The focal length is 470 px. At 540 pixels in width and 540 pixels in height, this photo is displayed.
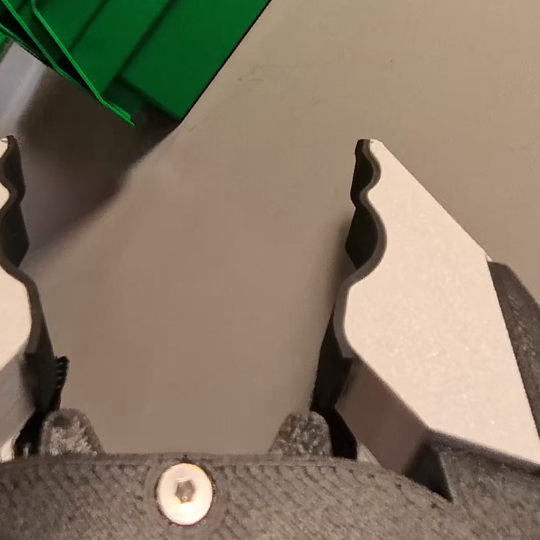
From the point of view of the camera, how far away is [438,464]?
68 mm

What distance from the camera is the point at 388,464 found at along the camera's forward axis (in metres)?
0.077

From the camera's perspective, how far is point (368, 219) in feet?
0.340

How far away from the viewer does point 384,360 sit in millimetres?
78

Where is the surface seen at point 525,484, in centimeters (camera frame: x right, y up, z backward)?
(2.9, -2.4, -6.9)

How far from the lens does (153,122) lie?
260 mm

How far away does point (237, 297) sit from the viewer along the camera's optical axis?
0.183m

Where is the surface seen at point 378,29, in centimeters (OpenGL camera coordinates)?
(4.5, 10.3, -19.1)

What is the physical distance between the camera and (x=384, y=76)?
0.594 feet

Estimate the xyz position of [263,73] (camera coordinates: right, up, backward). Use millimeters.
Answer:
(-4, 100, -221)

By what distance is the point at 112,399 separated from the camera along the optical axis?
0.200 metres

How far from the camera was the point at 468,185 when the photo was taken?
5.98 inches
